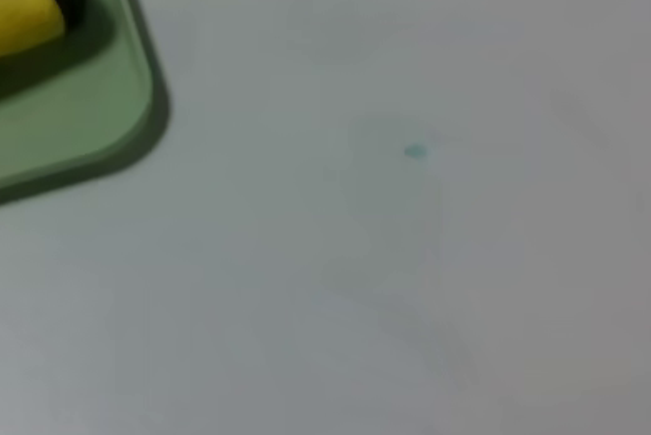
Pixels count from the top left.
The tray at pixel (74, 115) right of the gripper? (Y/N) N.
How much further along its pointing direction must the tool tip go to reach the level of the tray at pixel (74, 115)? Approx. 31.3 centimeters.
